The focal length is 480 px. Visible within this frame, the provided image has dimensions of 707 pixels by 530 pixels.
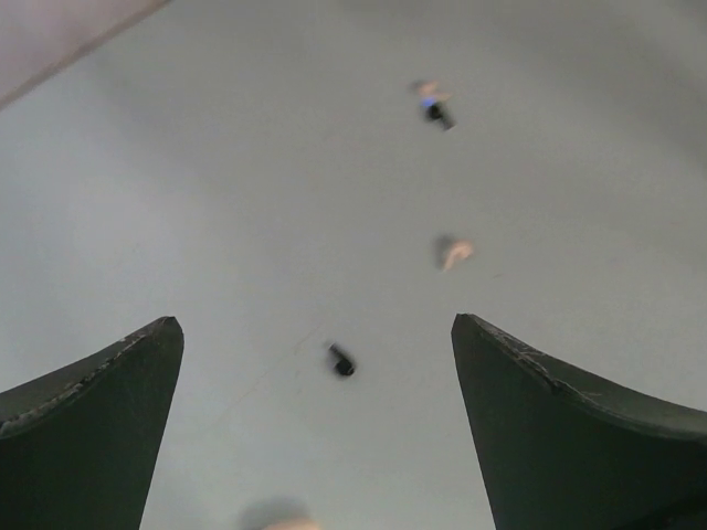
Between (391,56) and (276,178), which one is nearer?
(276,178)

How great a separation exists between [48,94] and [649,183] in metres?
0.619

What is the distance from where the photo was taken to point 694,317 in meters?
0.441

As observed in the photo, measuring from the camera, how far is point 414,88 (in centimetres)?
49.7

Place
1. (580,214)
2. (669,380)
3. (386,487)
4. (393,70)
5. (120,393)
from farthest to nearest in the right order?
(393,70) > (580,214) > (669,380) > (386,487) > (120,393)

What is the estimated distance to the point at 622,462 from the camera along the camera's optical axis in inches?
2.67

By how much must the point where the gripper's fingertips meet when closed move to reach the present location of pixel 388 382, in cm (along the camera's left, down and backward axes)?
(-4.1, 8.2, -26.4)

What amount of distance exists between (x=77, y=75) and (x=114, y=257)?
0.714 ft

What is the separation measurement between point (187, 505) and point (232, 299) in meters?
0.174

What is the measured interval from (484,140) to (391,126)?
9.3 cm

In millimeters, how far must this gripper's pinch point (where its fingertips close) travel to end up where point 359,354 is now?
276

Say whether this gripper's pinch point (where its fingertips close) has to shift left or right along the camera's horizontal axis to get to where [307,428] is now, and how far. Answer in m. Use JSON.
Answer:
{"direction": "left", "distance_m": 0.027}

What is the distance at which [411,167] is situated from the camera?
471mm

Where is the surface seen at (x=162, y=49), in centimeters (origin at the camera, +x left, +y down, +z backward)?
(20.8, -23.6, -50.3)

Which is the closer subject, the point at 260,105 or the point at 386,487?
the point at 386,487

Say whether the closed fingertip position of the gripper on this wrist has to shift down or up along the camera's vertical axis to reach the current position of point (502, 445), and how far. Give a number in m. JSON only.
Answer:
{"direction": "down", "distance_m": 0.022}

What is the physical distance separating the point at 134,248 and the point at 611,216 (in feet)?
1.486

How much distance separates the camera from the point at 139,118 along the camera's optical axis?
47.7 centimetres

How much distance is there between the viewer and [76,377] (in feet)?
0.299

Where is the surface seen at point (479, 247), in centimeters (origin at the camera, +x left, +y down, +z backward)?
(-11.6, -1.6, -45.1)

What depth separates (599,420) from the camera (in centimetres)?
7.5

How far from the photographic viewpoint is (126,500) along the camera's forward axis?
107mm

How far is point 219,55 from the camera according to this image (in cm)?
50.2

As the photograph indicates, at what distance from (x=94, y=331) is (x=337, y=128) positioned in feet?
0.991

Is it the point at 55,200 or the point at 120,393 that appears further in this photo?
the point at 55,200

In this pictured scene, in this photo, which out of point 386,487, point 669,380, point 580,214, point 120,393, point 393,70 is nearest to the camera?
point 120,393

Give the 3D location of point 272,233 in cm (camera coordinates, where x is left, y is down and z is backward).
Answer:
(7.8, -3.0, -44.6)
